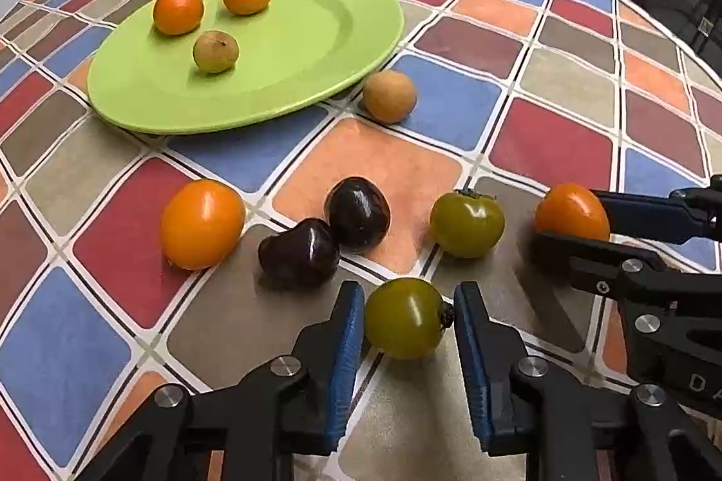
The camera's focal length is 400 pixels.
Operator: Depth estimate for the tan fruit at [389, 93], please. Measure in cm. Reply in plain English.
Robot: Somewhere near 18.4 cm.
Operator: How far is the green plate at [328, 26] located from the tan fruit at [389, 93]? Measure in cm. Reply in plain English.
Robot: It's about 10.1 cm.
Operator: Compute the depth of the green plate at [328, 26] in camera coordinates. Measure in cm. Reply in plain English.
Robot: 24.8 cm.
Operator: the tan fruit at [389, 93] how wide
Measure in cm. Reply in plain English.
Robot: Probably around 2.6 cm.
